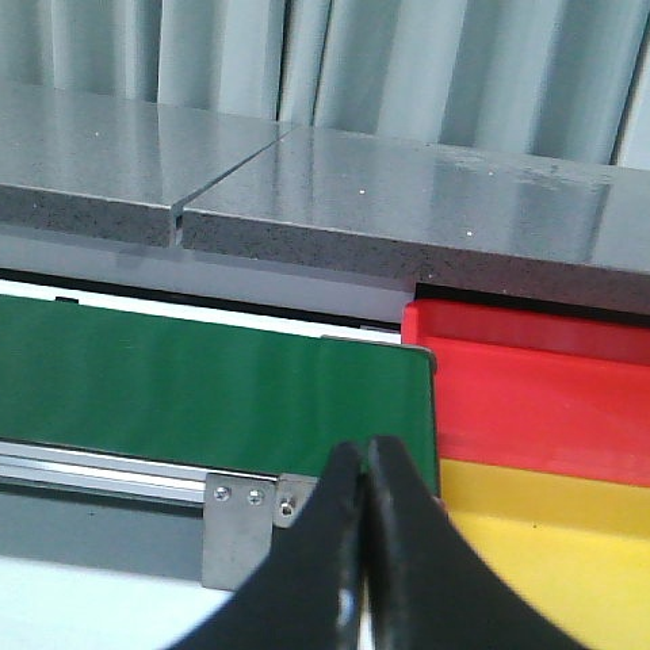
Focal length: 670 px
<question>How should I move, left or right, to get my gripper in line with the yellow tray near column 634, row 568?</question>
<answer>Right.</answer>
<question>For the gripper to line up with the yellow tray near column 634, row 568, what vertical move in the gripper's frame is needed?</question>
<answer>197 millimetres down.</answer>
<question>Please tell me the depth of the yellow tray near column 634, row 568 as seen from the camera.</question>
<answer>Roughly 377 millimetres.</answer>
